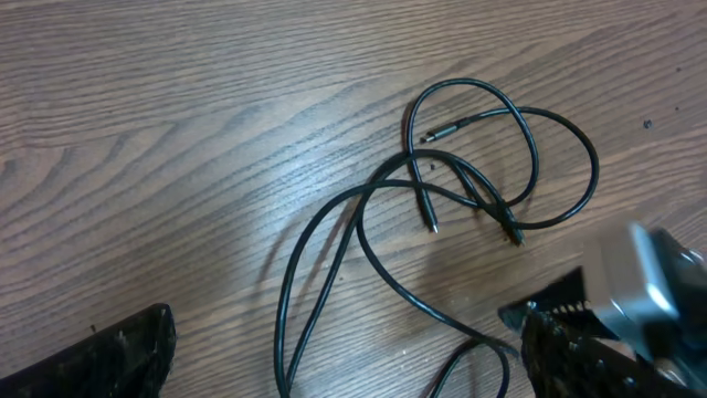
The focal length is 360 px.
Depth check: which is nearer the camera, pixel (118, 33) or pixel (584, 112)?
Pixel (118, 33) is closest.
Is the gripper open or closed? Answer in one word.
Open
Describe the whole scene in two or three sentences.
Thin black cable lies in loose, overlapping loops on a brown wood-grain surface. Dark gripper parts show at the lower left and lower right edges. A blurry silver and black object is also at the right edge.
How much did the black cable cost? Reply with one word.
Unknown
Need depth of the point @ (442, 133) from the camera. Measure in cm.
Depth: 28.8 cm.
At what distance from the camera does pixel (442, 33) appear, in cm?
Its depth is about 29.8 cm.
What's the distance between the point @ (442, 133) and pixel (584, 112), in cm?
It comes to 15.5 cm.
